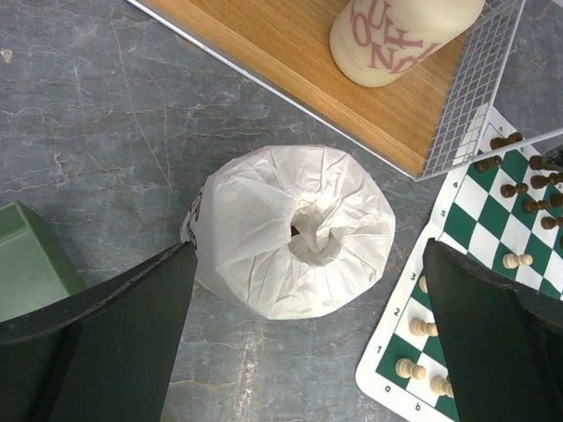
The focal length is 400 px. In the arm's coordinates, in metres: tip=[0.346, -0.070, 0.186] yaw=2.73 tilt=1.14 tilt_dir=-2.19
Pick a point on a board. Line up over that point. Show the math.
Board: at (480, 223)
Spot straight below the gripper: (259, 262)
Gap right in the picture ≈ 0.273 m
Gap up in the picture ≈ 0.052 m
Picture right, in the arm's axes = (cos(yaw), sin(yaw)) = (cos(2.73), sin(2.73)) = (-0.916, 0.400)
Picture up, in the arm's axes = (-sin(yaw), cos(yaw)) = (-0.400, -0.916)
Move = gap right × picture right + gap up × picture up = 0.273 × (-0.916, 0.400) + 0.052 × (-0.400, -0.916) = (-0.271, 0.062) m
New position = tip + move = (0.346, -0.070) + (-0.271, 0.062) = (0.075, -0.008) m
Length of the move = √((-0.271)² + 0.062²) = 0.278 m
Lined up before moving (within 0.02 m)? 0.278 ≥ 0.02, so no
